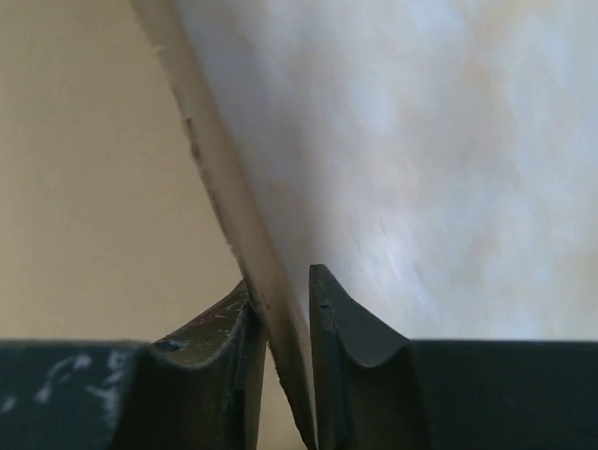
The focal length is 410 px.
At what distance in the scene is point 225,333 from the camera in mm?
85

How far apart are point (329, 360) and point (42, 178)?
14.1 centimetres

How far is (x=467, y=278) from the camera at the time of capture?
0.545ft

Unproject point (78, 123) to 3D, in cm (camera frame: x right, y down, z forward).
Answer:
(-8.1, -3.7, 14.9)

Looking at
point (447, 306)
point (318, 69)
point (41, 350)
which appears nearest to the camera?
point (41, 350)

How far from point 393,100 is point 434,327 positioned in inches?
3.70

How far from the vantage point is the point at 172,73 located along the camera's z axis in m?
0.145

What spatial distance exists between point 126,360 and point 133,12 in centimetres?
14.2

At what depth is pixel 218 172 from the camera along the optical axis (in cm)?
15.4

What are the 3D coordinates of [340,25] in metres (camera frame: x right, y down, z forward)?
(0.014, -0.069, 0.141)

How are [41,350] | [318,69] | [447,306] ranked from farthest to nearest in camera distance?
[447,306] → [318,69] → [41,350]

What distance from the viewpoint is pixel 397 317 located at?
17.1cm

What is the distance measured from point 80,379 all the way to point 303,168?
0.418 ft

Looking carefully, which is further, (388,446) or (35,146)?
(35,146)

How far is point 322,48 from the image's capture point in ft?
0.468

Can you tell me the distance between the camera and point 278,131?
0.493ft

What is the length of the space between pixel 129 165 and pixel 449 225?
0.409 feet

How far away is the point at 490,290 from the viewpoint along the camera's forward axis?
0.167m

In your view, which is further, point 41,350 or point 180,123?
point 180,123

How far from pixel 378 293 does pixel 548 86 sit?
0.324ft

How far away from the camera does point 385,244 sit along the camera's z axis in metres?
0.162

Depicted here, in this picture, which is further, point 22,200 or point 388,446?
point 22,200

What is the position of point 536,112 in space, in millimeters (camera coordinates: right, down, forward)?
(87, -41, 149)
